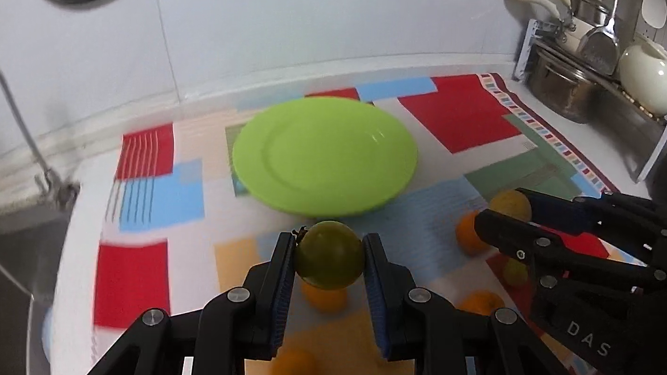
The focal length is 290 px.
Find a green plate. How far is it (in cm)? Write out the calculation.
Location: (317, 157)
Edges: (232, 157), (416, 157)
Size in pixels = 416 − 232 = 184 px
Actual size ≈ 21.7 cm
Distance = focal length × actual size ÷ size in pixels = 290 × 21.7 ÷ 184 = 34.2 cm
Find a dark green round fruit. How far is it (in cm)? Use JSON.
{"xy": [330, 252], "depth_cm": 10.2}
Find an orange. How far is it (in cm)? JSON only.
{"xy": [293, 371], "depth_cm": 15.7}
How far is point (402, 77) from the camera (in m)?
0.488
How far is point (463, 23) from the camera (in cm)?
47.1
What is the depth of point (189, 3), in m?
0.306
